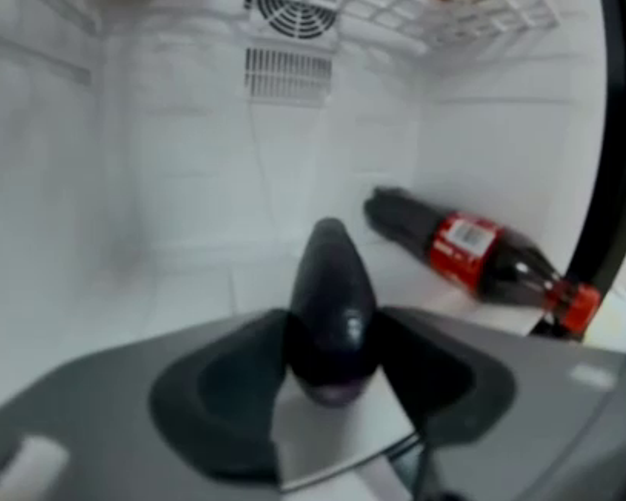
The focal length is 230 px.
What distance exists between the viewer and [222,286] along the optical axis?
0.20 meters

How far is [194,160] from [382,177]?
8.01 inches

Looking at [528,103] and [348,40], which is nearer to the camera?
[528,103]

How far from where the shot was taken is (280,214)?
236mm

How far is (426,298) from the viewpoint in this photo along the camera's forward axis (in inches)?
6.88

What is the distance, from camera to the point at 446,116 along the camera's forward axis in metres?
0.20

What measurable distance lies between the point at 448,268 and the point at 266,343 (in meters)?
0.15

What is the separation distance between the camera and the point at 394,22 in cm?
15.7

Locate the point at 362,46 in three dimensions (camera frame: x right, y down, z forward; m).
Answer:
(0.050, -0.211, 0.179)

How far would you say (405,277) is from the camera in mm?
205

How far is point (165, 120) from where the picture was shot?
15.8 cm

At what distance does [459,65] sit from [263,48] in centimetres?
20.5

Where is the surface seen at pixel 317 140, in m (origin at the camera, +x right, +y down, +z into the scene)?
(0.004, -0.110, 0.214)

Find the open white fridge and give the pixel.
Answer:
(37,217)

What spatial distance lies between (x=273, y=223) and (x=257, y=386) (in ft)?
0.56

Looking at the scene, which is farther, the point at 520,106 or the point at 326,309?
the point at 520,106

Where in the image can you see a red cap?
[582, 308]

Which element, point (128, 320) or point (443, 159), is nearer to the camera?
point (128, 320)

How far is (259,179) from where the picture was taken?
0.21m
